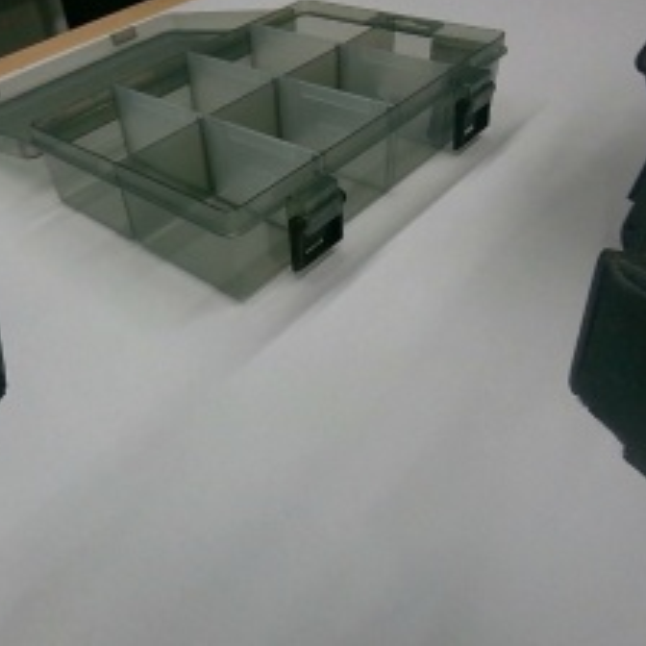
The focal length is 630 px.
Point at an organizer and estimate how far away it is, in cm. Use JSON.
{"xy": [226, 125], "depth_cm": 25.4}
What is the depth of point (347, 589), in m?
0.15
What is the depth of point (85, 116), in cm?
30.0
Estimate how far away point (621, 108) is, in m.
0.33
